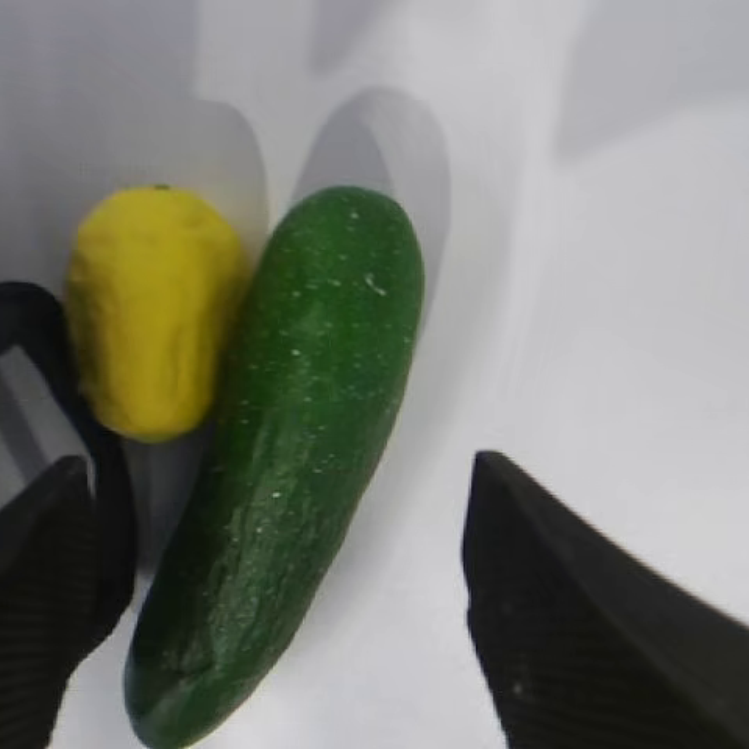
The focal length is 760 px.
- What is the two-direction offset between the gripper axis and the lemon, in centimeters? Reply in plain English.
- I'd say 2.8 cm to the left and 0.9 cm up.
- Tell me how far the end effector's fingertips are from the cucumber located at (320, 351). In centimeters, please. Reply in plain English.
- Estimated at 6.4 cm.
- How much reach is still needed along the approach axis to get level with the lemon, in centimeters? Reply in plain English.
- About 8.6 cm.
